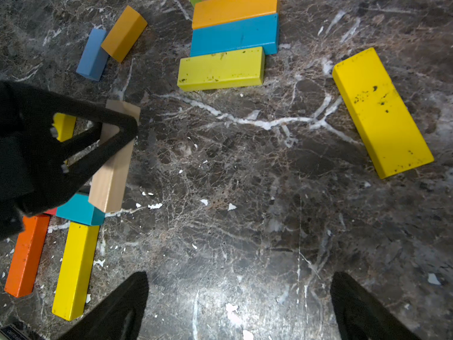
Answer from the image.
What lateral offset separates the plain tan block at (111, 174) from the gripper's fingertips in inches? left 4.5 inches
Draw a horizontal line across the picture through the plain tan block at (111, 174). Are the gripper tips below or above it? below
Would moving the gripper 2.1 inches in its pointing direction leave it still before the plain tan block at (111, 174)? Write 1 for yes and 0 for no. 1
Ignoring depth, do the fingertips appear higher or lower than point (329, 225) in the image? lower
